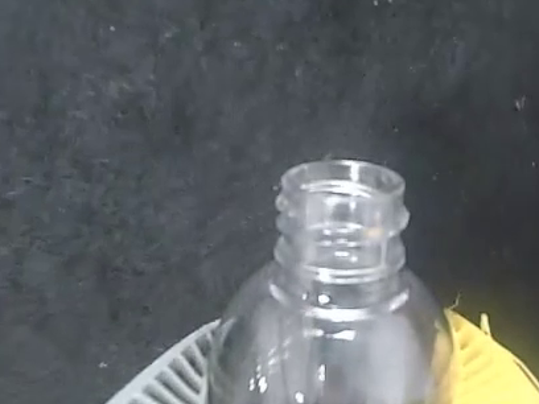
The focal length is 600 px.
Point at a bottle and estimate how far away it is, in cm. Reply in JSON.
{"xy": [332, 365], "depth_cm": 9.8}
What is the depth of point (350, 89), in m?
0.120
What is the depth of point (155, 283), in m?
0.135
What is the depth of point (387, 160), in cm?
12.6
